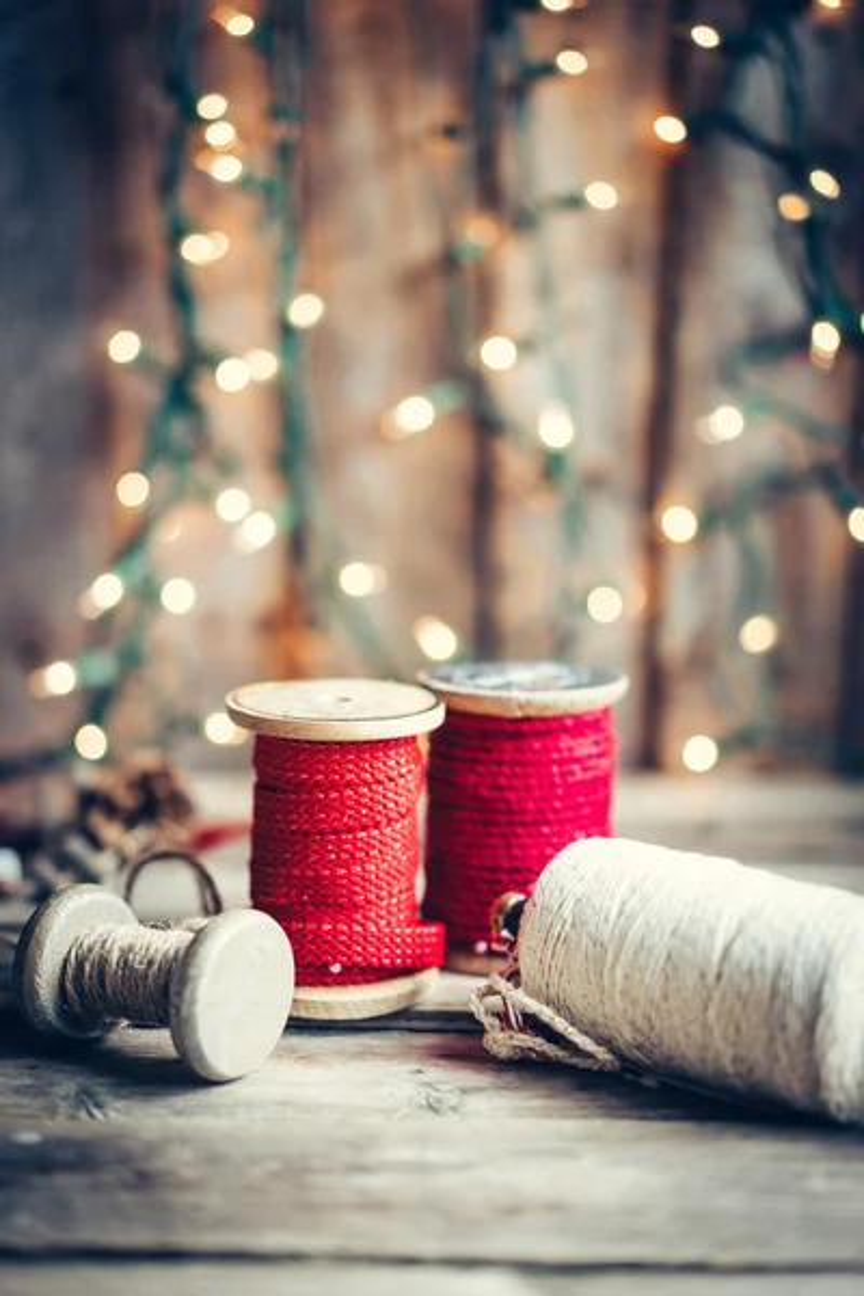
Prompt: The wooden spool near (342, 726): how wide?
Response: around 4.8cm

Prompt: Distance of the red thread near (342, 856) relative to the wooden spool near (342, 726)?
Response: around 3.0cm

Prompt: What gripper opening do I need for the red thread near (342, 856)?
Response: around 3.9cm

